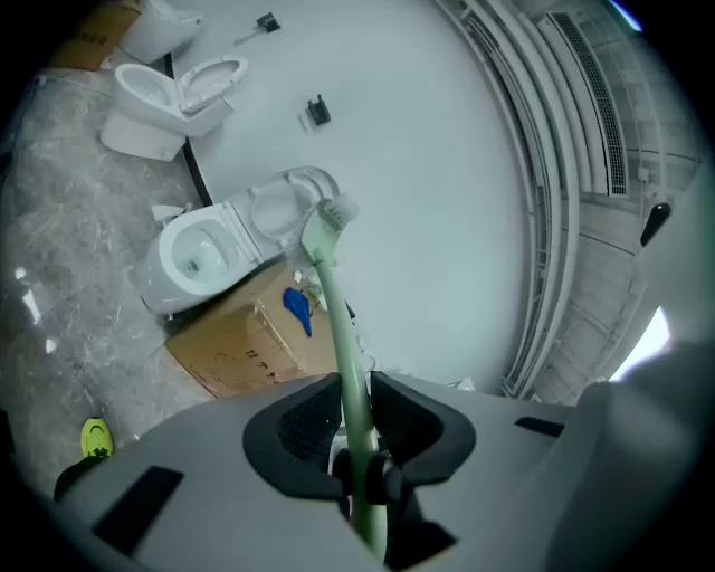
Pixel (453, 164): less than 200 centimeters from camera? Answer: yes
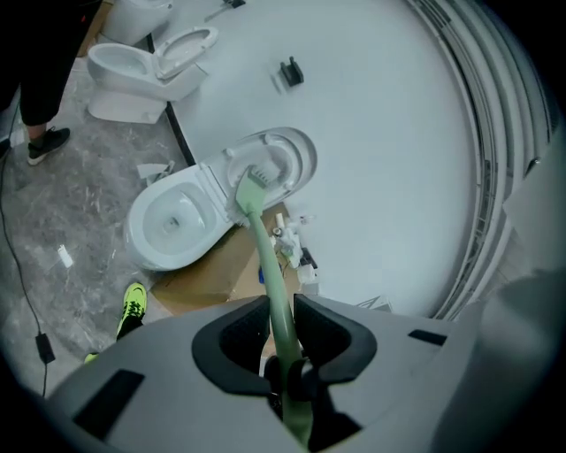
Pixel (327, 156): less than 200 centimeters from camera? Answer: yes
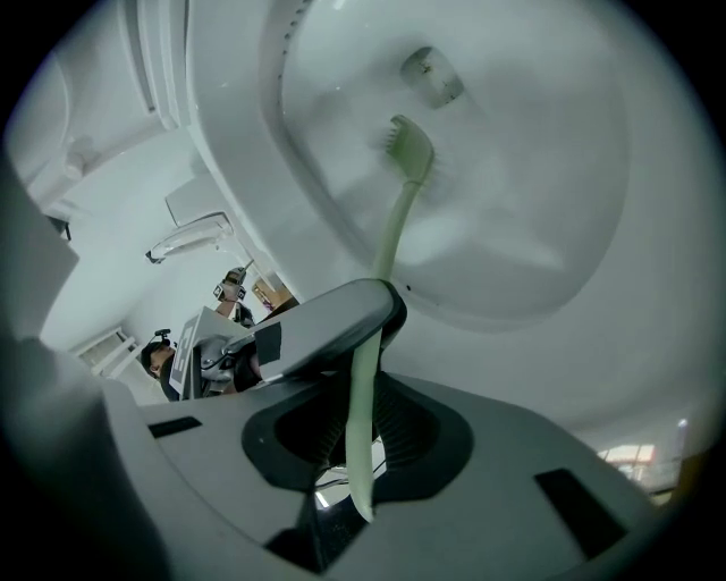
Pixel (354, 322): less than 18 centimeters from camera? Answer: yes
